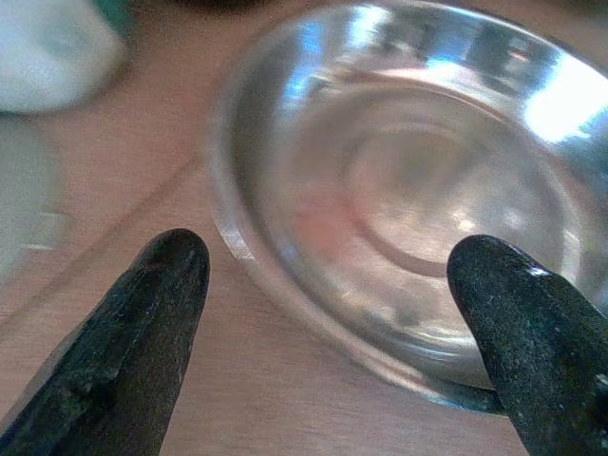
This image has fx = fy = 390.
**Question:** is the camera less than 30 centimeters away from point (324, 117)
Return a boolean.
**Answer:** true

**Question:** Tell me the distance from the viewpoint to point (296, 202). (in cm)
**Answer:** I'd say 14.5 centimeters.

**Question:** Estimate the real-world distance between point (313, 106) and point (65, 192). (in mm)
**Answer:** roughly 105 millimeters

